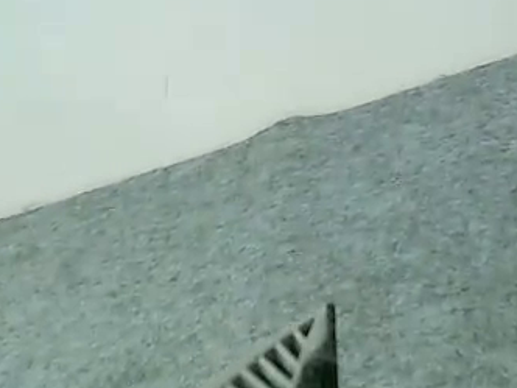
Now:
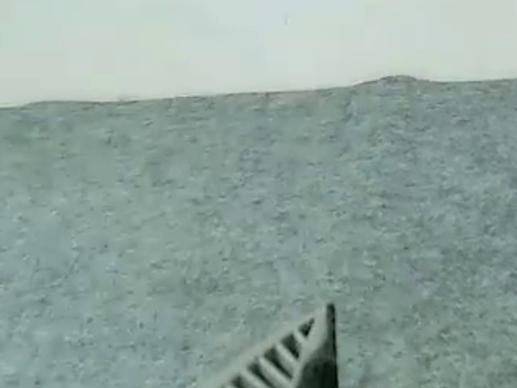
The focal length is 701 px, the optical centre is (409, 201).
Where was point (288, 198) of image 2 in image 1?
[202, 267]
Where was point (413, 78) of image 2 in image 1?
[303, 117]
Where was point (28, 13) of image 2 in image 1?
out of view
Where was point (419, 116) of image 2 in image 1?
[316, 152]
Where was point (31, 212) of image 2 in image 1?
out of view
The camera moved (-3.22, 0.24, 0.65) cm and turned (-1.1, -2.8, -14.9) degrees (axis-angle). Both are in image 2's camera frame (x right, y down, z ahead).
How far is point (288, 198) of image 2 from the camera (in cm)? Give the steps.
Match in image 1: (202, 267)
Lens distortion: small
With the camera's turn undone = (202, 267) rotated by (1.1, 2.8, 14.9) degrees = (230, 203)
Parallax in x = 230 - 288 = -58 px
Pixels from centre = 230 - 409 = -179 px
Depth = (focal length * move right - pixels from centre * move ahead) / parallax = (701 * (-3.22) - (-179) * 0.65) / (-58) = (-2257.22 - (-116.35)) / (-58) = -2140.87 / (-58) = 36.9 cm
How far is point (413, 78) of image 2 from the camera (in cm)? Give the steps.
Match in image 1: (303, 117)
Lens distortion: small
With the camera's turn undone = (303, 117) rotated by (1.1, 2.8, 14.9) degrees = (364, 84)
Parallax in x = 364 - 413 = -49 px
Pixels from centre = 364 - 409 = -45 px
Depth = (focal length * move right - pixels from centre * move ahead) / parallax = (701 * (-3.22) - (-45) * 0.65) / (-49) = (-2257.22 - (-29.25)) / (-49) = -2227.97 / (-49) = 45.5 cm
